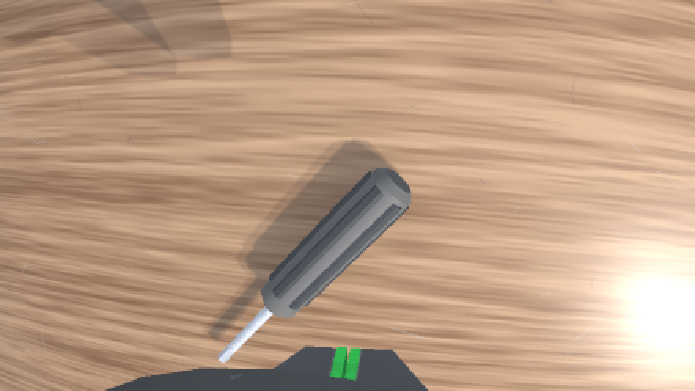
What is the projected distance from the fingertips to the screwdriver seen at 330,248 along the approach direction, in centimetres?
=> 7.5 cm
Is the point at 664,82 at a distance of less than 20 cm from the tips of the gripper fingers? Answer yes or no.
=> yes
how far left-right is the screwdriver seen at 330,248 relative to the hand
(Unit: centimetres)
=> left: 1.4 cm
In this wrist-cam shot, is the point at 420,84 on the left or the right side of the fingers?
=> right
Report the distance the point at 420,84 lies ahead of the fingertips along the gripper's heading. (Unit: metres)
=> 0.084 m
